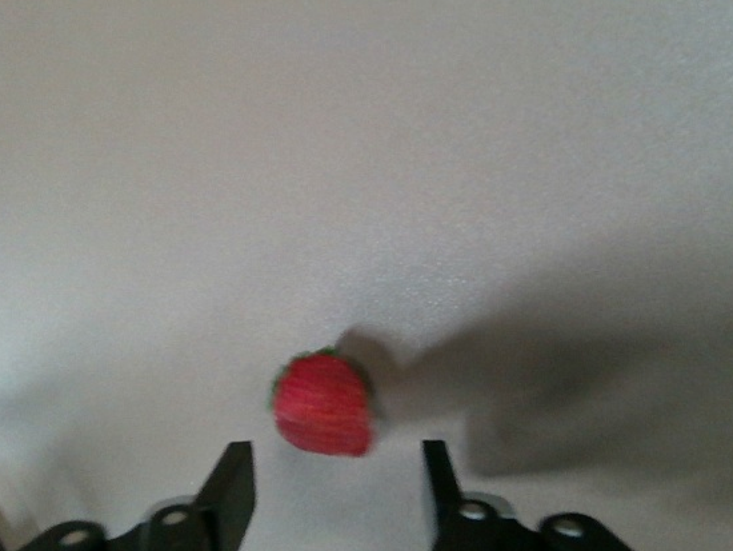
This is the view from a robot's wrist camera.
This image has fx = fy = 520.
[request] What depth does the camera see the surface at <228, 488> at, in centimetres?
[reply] Roughly 13.1 centimetres from the viewpoint.
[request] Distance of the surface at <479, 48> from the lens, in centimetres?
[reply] I'd say 13.3 centimetres.
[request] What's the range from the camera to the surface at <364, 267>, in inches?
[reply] Maybe 6.4 inches.
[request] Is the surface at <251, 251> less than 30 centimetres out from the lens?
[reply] yes
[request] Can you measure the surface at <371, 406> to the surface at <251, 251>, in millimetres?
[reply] About 69 millimetres.
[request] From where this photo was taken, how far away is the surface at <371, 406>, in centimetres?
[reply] I'd say 17.1 centimetres.
